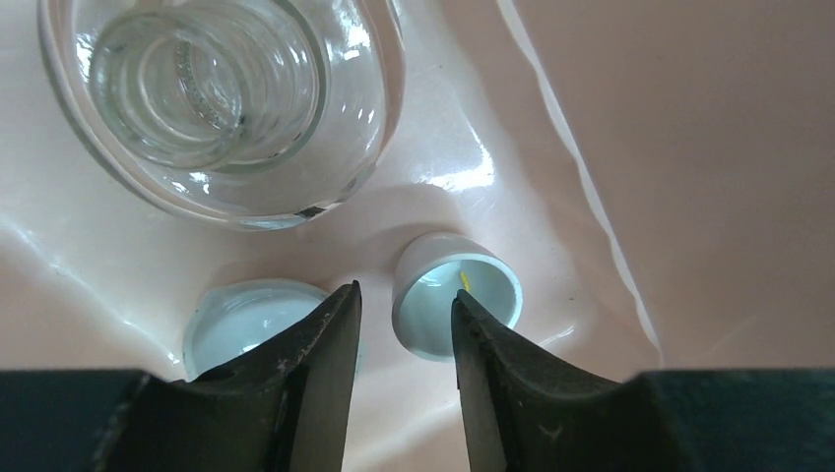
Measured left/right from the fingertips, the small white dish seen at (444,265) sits 0.6 in right.
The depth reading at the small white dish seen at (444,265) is 6.3 in.
